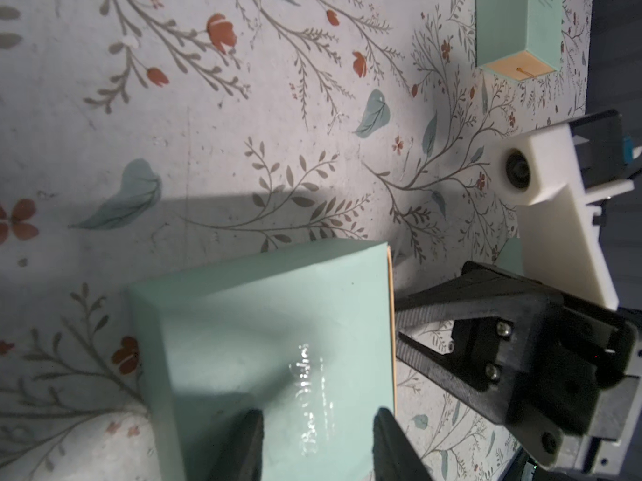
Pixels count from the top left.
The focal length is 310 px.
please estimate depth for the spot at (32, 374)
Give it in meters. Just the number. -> 0.086
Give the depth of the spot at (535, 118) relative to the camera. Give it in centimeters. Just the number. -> 36.7
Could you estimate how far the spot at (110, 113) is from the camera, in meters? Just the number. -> 0.095
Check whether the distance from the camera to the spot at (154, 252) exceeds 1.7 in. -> yes
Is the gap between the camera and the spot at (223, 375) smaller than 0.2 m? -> yes
